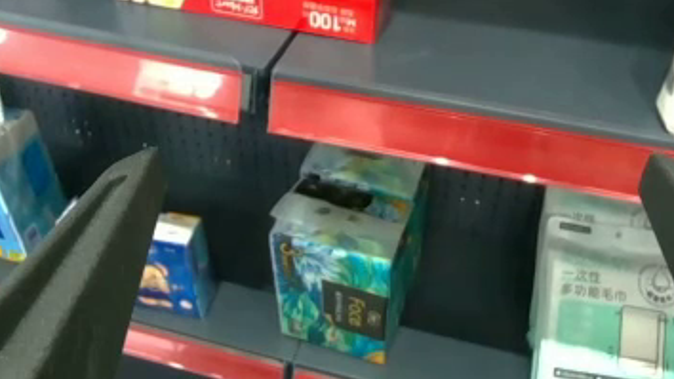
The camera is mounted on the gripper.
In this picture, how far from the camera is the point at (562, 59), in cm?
Roughly 48.6 centimetres.
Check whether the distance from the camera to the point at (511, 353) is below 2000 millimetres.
yes
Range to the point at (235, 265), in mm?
Its depth is about 770 millimetres.
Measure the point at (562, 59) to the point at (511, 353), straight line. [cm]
Around 37.9 centimetres, point to point.
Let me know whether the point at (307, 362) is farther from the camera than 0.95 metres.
no
